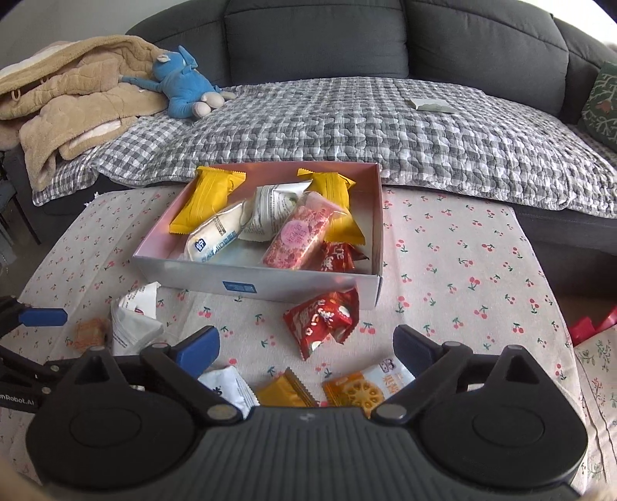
**Question:** I'm trying to figure out if the spot at pixel (x=284, y=352) or the spot at pixel (x=190, y=99) is closer to the camera. Which?
**Answer:** That's the spot at pixel (x=284, y=352).

**Question:** Which of the spot at pixel (x=476, y=328) and the spot at pixel (x=159, y=78) is at the front, depth-wise?
**Answer:** I'd say the spot at pixel (x=476, y=328).

**Question:** Depth estimate for the spot at pixel (x=466, y=45), please. Measure in cm. A rough figure will do.
**Answer:** About 56 centimetres from the camera.

**Question:** How far off is the spot at pixel (x=379, y=194) from whoever took this picture (cm)? A rough figure will do.
**Answer:** 31 centimetres from the camera.

